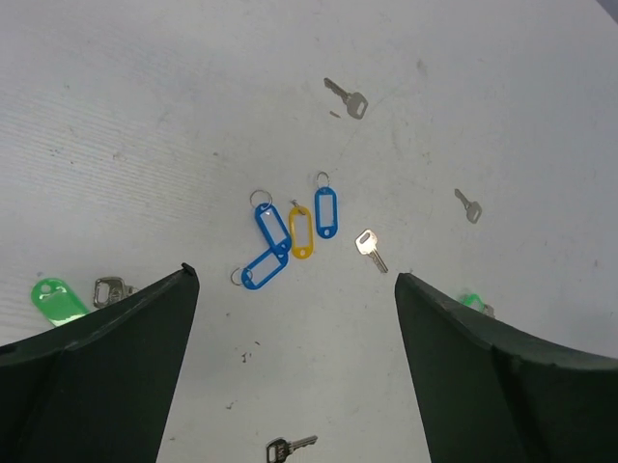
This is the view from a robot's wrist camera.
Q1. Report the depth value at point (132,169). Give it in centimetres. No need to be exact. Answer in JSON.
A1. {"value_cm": 28}

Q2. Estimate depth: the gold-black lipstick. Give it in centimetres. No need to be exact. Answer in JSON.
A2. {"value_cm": null}

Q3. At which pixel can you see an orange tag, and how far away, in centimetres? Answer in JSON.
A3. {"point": [301, 232], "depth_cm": 35}

